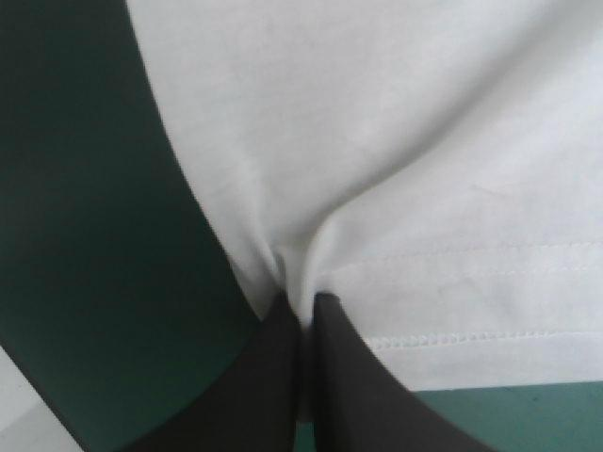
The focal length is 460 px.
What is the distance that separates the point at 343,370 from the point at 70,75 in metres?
0.077

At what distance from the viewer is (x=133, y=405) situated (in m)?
0.123

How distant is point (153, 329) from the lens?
114mm

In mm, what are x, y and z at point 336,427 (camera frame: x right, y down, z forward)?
(5, 31, 65)

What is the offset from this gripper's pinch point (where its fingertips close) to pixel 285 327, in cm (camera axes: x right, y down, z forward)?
(-0.4, -0.6, -2.4)

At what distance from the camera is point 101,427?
0.127 metres

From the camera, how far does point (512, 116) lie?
94 millimetres

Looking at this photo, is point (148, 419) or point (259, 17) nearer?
point (259, 17)

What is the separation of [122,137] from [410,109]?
0.060 m

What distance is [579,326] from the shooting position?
0.363 ft

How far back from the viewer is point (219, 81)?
0.309 ft

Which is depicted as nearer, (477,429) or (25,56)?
(25,56)

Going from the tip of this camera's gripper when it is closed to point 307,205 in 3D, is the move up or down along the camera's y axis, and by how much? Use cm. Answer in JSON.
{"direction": "up", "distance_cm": 3.2}

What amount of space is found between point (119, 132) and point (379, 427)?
7.4 centimetres

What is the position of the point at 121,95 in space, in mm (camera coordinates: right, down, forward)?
(-36, -22, 94)

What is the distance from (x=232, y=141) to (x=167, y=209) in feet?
0.069

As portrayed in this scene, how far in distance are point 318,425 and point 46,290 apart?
7.0cm

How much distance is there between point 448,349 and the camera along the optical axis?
0.113m

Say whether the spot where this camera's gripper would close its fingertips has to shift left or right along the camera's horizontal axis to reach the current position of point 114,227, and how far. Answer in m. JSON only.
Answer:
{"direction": "left", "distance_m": 0.043}

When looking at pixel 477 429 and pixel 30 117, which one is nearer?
pixel 30 117

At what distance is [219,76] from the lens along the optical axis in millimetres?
94

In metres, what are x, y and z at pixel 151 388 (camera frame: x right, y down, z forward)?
(-0.038, 0.048, 0.121)

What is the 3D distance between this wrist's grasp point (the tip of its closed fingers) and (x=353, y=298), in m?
0.019

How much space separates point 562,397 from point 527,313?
26 mm

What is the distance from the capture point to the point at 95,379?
12.1 cm
